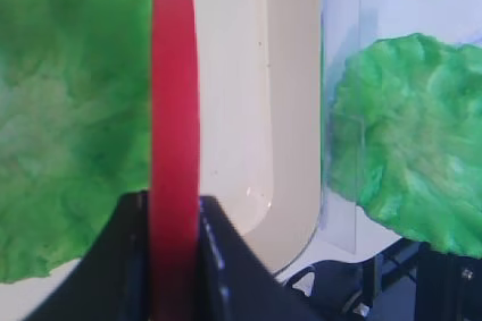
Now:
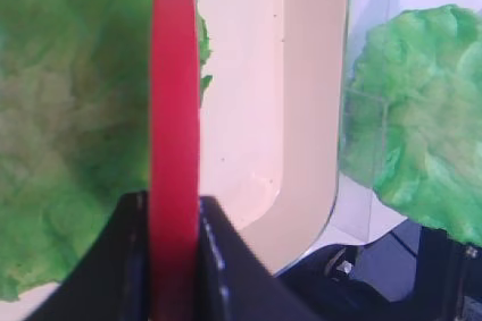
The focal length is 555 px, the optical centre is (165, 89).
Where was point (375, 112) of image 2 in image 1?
[355, 131]
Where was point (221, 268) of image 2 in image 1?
on the gripper
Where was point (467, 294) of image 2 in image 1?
[466, 316]
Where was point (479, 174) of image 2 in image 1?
[453, 186]
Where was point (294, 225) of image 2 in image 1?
[286, 235]
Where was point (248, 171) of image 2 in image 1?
[241, 185]
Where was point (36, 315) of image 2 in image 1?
on the gripper
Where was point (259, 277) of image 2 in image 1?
on the gripper
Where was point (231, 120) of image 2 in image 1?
[224, 137]
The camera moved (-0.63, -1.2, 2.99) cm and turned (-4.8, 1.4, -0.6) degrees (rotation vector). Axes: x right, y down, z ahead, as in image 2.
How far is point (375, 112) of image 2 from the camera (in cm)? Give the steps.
In image 1: (355, 131)
Lens distortion: small
Corrected for the turn = (355, 131) rotated by (4.8, -1.4, 0.6) degrees = (339, 86)
Parallax in x = 339 − 375 = -36 px
Pixels from centre = 339 − 165 = 174 px
Depth = (focal length × move right − pixels from centre × move ahead) ÷ parallax = (555 × (-0.63) − 174 × 2.99) ÷ (-36) = (-349.65 − 520.26) ÷ (-36) = -869.91 ÷ (-36) = 24.2 cm
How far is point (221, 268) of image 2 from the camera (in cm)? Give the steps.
In image 1: it moves with the camera, so can't triangulate
Depth by eye ≈ 8.6 cm
